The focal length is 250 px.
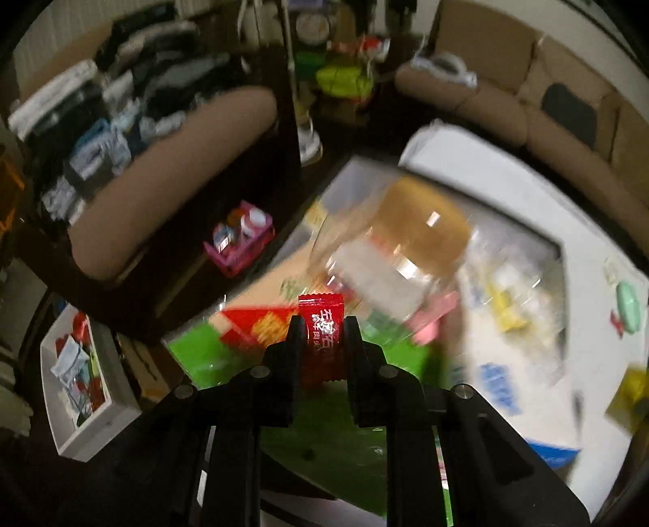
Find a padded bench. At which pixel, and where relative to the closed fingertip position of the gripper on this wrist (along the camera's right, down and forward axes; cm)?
(162, 178), offset (-36.1, -22.3, 33.2)

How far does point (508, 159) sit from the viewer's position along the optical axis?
1.433ft

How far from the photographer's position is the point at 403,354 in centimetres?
15.9

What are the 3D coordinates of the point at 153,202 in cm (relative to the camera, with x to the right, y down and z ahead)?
(-37.9, -13.5, 45.8)

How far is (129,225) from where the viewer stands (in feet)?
1.405

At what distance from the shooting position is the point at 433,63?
758mm

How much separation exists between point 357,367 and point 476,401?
0.044m

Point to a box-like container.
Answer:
[406,284]

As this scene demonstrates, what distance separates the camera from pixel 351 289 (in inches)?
7.14

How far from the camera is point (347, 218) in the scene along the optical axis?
0.232 m

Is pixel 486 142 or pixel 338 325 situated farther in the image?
pixel 486 142

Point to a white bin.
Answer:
(77, 385)

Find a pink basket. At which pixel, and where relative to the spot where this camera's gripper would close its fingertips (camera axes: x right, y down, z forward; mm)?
(241,247), offset (-241, -79, 595)

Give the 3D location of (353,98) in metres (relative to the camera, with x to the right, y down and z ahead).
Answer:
(0.157, -0.831, 1.075)

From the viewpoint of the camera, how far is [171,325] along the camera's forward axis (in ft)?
2.248

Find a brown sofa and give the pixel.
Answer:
[527, 106]

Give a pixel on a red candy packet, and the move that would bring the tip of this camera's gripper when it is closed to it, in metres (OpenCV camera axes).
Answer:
(323, 333), offset (0.000, -0.002, -0.017)

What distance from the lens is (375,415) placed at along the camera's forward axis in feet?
0.221

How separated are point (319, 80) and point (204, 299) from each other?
3.801 ft

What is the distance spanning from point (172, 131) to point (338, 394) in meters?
0.666

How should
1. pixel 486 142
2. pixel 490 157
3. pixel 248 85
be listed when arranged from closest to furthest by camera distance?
pixel 490 157
pixel 248 85
pixel 486 142

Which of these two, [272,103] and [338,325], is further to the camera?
[272,103]

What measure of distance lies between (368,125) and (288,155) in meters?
0.609
